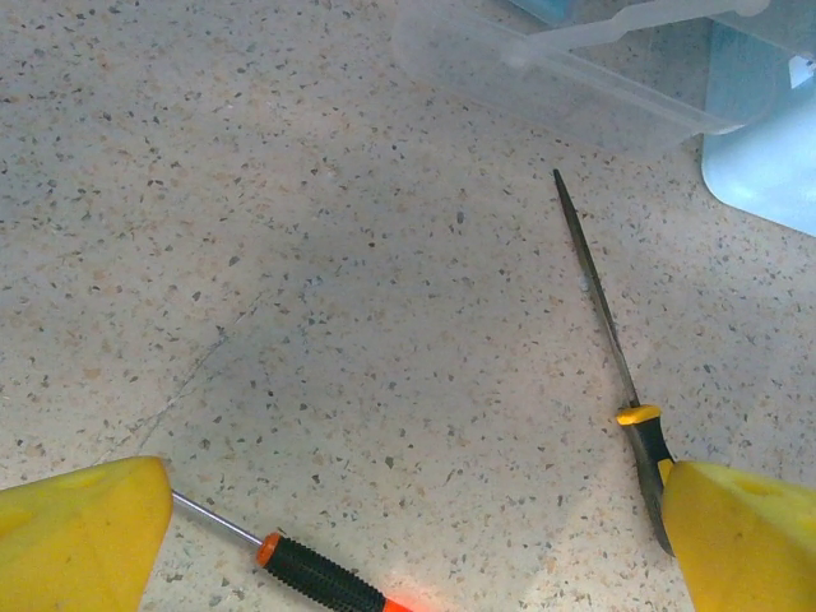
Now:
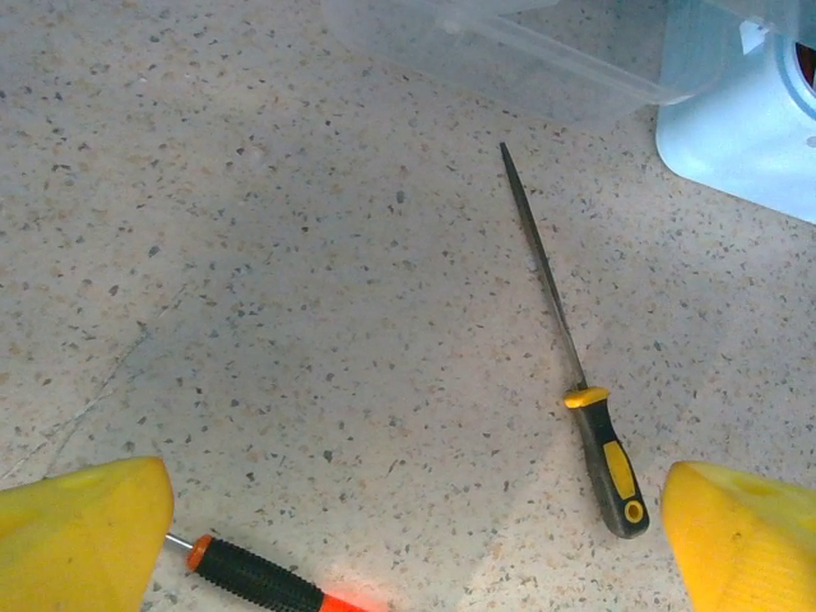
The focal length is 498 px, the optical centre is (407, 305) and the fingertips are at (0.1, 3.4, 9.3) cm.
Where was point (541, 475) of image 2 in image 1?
[594, 491]
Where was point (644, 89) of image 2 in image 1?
[695, 119]
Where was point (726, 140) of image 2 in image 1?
[772, 171]
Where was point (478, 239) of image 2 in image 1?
[533, 259]
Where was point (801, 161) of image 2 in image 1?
out of view
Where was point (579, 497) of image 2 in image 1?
[632, 516]
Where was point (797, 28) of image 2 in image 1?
out of view
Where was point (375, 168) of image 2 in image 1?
[437, 190]
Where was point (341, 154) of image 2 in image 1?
[406, 177]
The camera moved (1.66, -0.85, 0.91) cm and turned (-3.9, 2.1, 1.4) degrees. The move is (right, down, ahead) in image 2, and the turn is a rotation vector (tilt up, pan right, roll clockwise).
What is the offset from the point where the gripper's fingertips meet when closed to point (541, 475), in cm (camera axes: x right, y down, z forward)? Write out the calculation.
Match in image 1: (594, 491)
Lens distortion: small
Corrected for the turn = (594, 491) rotated by (3.9, -2.1, -1.4) degrees = (573, 447)
Parallax in x = 573 − 541 = 32 px
Pixels from centre = 573 − 407 = 166 px
Depth = (focal length × move right − pixels from centre × move ahead) / parallax = (498 × 1.66 − 166 × 0.91) / 32 = (826.68 − 151.06) / 32 = 675.62 / 32 = 21.1 cm
Right of the camera = (x − centre x) × depth / focal length = (541 − 407) × 21.1 / 498 = 5.7 cm
Down from the camera = (y − centre y) × depth / focal length = (475 − 305) × 21.1 / 498 = 7.2 cm
From the fingertips = (right, down, depth) − fingertips = (5.7, 7.2, 21.1) − (0.1, 3.4, 9.3) = (5.6, 3.8, 11.8) cm
Between the fingers? no
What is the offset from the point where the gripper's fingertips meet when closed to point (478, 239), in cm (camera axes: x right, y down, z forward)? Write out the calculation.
Match in image 1: (533, 259)
Lens distortion: small
Corrected for the turn = (533, 259) rotated by (3.9, -2.1, -1.4) degrees = (513, 222)
Parallax in x = 513 − 478 = 35 px
Pixels from centre = 513 − 407 = 106 px
Depth = (focal length × move right − pixels from centre × move ahead) / parallax = (498 × 1.66 − 106 × 0.91) / 35 = (826.68 − 96.46) / 35 = 730.22 / 35 = 20.9 cm
Right of the camera = (x − centre x) × depth / focal length = (478 − 407) × 20.9 / 498 = 3.0 cm
Down from the camera = (y − centre y) × depth / focal length = (239 − 305) × 20.9 / 498 = -2.8 cm
From the fingertips = (right, down, depth) − fingertips = (3.0, -2.8, 20.9) − (0.1, 3.4, 9.3) = (2.9, -6.2, 11.6) cm
Between the fingers? no
